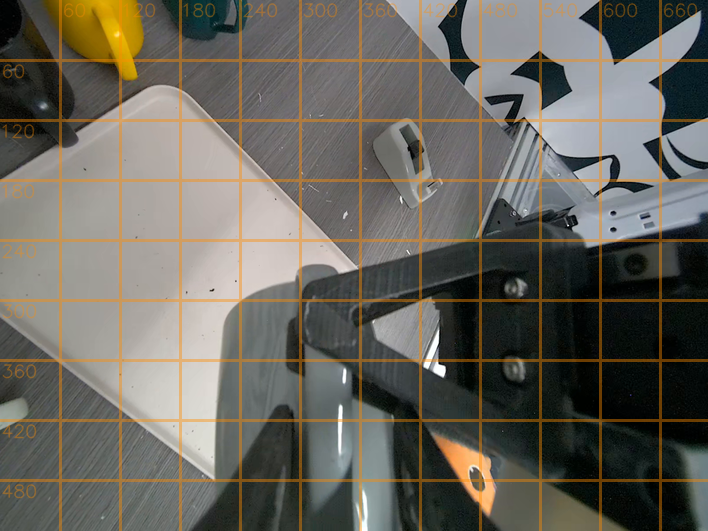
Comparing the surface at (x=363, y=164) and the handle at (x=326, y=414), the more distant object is the surface at (x=363, y=164).
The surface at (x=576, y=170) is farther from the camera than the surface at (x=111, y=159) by 37.4cm.
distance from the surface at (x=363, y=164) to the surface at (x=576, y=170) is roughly 53.8cm
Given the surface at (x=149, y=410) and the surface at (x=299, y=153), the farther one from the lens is the surface at (x=299, y=153).
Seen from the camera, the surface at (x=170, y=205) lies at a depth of 32.7cm.
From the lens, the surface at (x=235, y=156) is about 36.7cm away.
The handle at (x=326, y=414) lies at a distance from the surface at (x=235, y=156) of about 35.9cm.
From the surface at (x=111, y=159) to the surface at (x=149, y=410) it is 25.1cm.
